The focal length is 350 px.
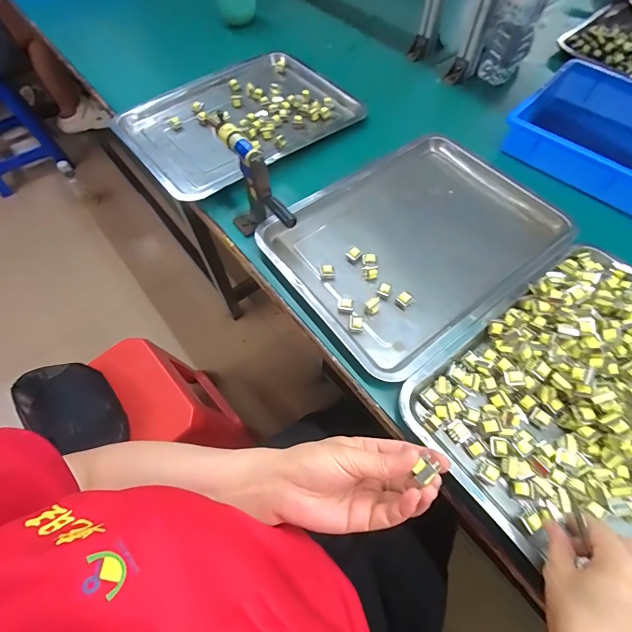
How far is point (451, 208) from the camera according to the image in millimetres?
551

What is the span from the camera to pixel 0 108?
1.593 meters

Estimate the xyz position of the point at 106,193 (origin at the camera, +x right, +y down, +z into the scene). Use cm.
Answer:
(-93.2, -54.2, 153.3)

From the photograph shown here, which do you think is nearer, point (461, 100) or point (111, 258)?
point (461, 100)

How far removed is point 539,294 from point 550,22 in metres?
0.786

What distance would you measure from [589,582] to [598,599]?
12 mm

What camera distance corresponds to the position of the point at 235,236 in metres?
0.510

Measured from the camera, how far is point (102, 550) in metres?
0.182

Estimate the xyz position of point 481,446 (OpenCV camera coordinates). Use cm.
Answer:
(17.4, 13.6, 36.2)

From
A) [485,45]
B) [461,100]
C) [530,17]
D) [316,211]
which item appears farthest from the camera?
[461,100]

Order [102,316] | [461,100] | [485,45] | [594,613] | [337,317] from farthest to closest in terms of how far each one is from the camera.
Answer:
1. [102,316]
2. [461,100]
3. [485,45]
4. [337,317]
5. [594,613]

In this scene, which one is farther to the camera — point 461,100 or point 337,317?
point 461,100

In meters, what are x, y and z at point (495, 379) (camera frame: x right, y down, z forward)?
(0.207, 0.073, 0.399)

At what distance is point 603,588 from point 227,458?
297 mm

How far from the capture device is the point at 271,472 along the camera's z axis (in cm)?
28.7

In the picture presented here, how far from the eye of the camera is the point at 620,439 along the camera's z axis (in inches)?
13.46

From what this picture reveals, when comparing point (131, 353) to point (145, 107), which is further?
point (131, 353)

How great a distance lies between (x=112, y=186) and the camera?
1.522 metres

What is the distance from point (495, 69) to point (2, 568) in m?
0.936

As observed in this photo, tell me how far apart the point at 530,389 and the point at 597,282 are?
0.182 metres

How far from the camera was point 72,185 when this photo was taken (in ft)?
4.863

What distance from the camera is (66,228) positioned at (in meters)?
1.588

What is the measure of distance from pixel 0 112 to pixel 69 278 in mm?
805
